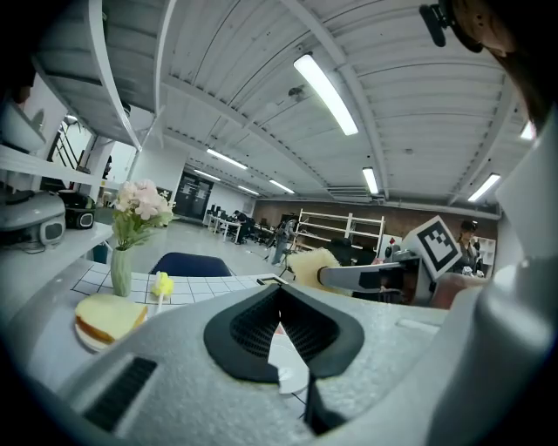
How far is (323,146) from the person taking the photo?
8.340 feet

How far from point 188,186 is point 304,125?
4.702 meters

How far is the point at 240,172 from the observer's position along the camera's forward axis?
473.6 centimetres

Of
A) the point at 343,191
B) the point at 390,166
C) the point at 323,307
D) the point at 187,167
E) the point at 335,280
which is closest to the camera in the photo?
the point at 323,307

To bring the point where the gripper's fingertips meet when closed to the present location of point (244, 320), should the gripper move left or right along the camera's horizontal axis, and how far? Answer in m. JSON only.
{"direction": "left", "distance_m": 0.028}

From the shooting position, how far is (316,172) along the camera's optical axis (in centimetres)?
371.0

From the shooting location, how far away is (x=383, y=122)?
1412 mm

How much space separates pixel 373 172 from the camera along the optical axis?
2.270 metres

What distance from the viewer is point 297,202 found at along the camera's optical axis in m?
5.025

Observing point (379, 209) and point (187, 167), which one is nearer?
point (379, 209)

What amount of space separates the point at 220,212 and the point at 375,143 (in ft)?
16.566

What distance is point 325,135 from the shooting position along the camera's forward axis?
7.220 feet

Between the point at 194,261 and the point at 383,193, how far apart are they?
4.587 meters

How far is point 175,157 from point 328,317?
5.360 m

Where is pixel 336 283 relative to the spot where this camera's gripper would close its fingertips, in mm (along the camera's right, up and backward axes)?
(65, -27, -37)

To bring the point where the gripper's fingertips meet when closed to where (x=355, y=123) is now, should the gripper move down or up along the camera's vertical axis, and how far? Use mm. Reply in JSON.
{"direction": "up", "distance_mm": 1328}

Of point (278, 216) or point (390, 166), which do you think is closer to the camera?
point (390, 166)

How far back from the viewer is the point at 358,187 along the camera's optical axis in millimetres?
3580

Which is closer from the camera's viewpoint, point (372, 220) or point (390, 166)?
point (390, 166)

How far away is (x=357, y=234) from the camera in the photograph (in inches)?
145.49

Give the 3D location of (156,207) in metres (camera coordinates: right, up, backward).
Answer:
(-0.250, 0.024, -0.212)

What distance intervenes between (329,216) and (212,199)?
4428mm

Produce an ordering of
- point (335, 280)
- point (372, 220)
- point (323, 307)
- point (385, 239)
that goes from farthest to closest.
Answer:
point (372, 220) > point (385, 239) > point (335, 280) > point (323, 307)

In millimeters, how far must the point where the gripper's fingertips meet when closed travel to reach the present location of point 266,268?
3014

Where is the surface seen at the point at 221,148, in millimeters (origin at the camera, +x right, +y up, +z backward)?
(-1663, 2084, -3415)

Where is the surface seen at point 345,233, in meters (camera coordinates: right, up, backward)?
(2.075, -0.452, -3.803)

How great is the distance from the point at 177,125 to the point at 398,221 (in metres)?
6.727
